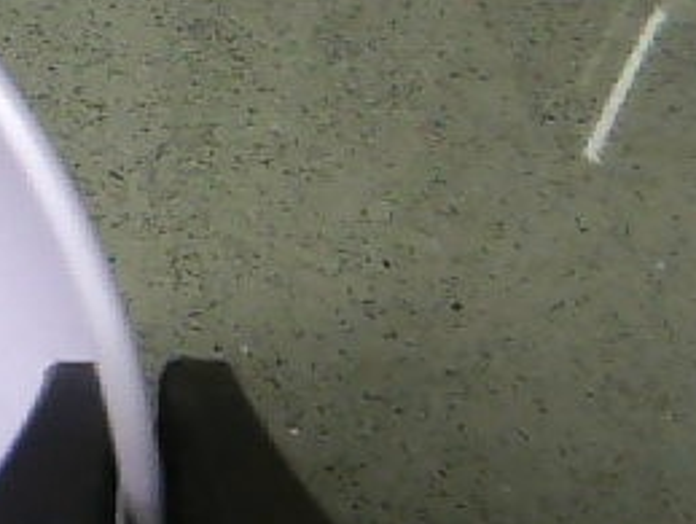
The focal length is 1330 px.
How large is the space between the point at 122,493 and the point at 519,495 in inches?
13.68

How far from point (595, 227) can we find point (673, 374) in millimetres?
57

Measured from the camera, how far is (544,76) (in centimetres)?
51.7

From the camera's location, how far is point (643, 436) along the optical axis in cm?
45.6

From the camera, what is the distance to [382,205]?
48.1 cm

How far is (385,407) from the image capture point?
44.8cm

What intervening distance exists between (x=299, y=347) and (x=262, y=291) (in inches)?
0.92

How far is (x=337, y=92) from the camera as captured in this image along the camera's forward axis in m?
0.500

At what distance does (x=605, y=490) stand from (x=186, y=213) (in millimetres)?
162

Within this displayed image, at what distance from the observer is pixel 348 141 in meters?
0.492

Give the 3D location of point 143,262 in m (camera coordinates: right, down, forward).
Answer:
(-0.070, 0.001, 0.458)

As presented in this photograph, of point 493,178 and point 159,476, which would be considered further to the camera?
point 493,178

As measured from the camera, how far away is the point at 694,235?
493 millimetres

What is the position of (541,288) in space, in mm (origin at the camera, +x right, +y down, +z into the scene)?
(65, 8, 475)

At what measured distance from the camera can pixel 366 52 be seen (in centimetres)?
51.1

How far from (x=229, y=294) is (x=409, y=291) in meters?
0.061

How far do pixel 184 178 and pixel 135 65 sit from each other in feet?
0.171

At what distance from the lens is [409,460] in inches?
17.36

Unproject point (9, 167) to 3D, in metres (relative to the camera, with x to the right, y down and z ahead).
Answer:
(-0.035, -0.010, 0.135)
